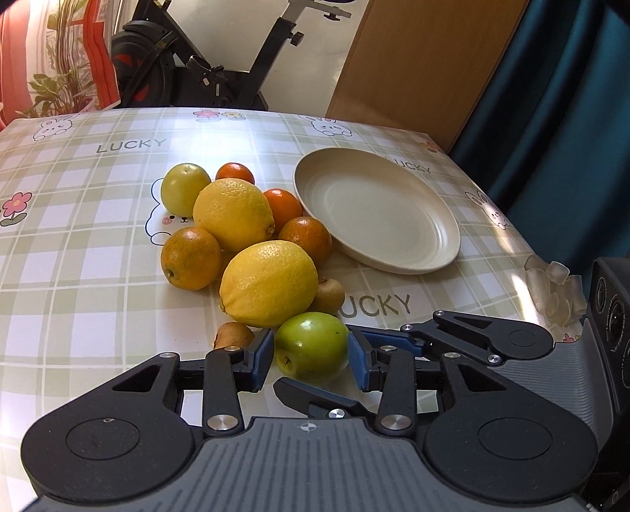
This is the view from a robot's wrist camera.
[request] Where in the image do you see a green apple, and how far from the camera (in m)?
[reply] <310, 346>, 0.149 m
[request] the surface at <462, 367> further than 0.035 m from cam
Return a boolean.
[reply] true
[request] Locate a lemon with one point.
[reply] <269, 288>
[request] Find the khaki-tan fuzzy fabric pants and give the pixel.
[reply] I can't tell, because I don't see any khaki-tan fuzzy fabric pants.
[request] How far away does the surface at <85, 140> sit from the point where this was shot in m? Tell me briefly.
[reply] The distance from the camera to the surface at <85, 140> is 0.281 m.
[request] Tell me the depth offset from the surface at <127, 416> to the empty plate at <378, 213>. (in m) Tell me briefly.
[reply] The range offset of the empty plate at <378, 213> beyond the surface at <127, 416> is 0.265 m.
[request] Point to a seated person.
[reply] I'd need a view that shows the seated person, and this one doesn't.
